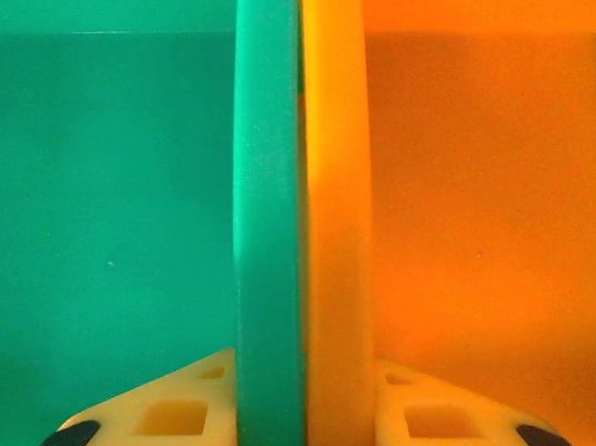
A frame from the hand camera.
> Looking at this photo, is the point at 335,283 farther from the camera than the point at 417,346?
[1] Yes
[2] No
2
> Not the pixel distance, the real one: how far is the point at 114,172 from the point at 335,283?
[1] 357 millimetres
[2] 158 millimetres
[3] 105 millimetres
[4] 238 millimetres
3
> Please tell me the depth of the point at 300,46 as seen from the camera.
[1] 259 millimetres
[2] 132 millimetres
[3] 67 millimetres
3
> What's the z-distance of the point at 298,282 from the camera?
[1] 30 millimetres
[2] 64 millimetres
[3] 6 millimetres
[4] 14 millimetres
2
